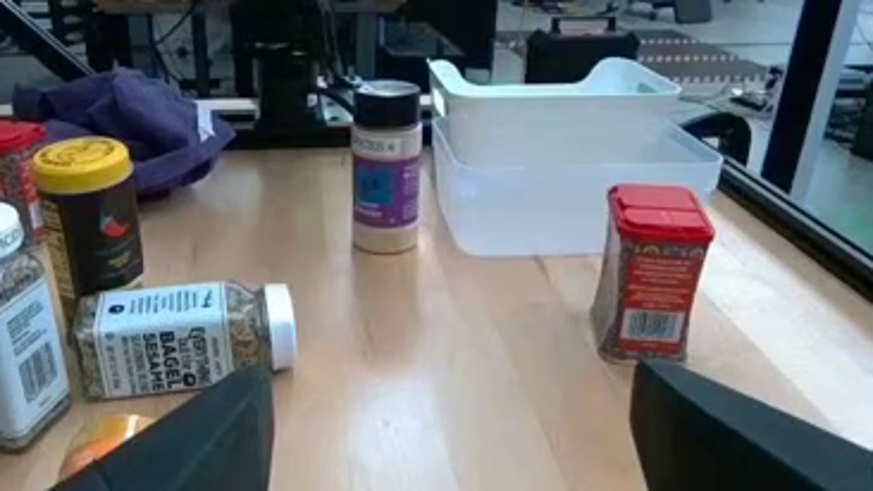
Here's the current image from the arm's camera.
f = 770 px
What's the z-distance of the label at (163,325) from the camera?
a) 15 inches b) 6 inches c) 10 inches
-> a) 15 inches
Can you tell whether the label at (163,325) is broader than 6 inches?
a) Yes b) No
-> b) No
